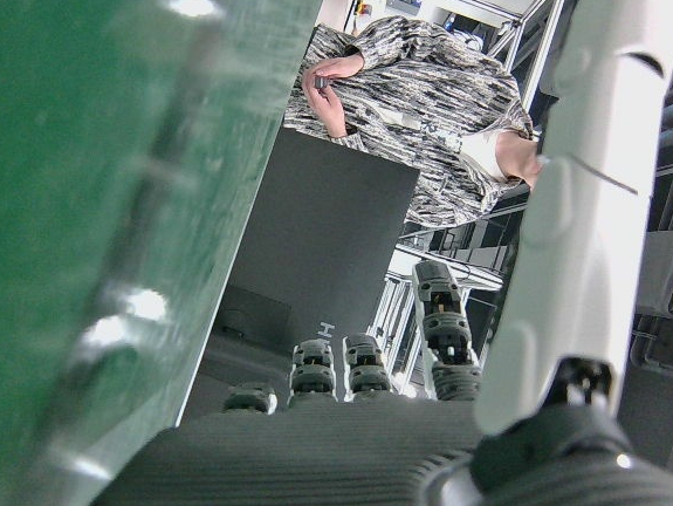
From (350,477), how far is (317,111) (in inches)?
47.82

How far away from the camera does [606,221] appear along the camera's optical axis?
7.0cm

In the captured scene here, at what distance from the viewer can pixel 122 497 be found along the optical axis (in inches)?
2.96

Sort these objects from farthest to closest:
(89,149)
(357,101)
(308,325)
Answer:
1. (357,101)
2. (308,325)
3. (89,149)

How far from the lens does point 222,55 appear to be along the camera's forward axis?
0.461 feet

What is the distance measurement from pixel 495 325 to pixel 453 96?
132.9cm

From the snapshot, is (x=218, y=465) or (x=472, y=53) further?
(x=472, y=53)

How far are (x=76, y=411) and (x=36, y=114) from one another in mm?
78

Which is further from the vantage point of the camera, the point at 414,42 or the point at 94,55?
the point at 414,42

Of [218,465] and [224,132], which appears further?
[224,132]

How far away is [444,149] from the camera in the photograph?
134.4cm

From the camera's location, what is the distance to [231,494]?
73mm

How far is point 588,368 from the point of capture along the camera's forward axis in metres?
0.068

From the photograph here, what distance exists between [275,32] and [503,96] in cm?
126.8

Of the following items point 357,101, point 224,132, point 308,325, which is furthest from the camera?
point 357,101

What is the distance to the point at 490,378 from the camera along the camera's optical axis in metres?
0.073

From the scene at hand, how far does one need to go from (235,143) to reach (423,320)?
95 mm

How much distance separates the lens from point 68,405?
11.5cm

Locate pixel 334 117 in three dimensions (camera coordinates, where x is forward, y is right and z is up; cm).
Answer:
(122.8, -0.5, 30.5)

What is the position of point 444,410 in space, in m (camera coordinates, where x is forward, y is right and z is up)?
(0.093, 0.018, -0.027)

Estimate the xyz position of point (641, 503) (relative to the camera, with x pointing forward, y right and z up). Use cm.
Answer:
(6.1, 3.5, -2.8)

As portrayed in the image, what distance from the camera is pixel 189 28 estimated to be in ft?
0.364

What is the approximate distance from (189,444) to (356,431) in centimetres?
2.6
